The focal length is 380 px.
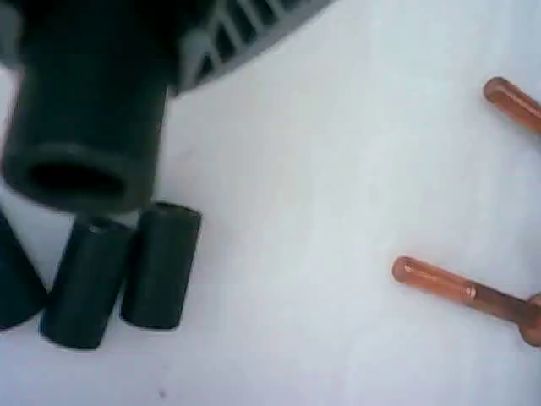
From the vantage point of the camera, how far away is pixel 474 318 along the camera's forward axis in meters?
0.21

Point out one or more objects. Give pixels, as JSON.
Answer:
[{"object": "black sleeve", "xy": [84, 128]}]

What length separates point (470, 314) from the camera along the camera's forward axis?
20.9 centimetres
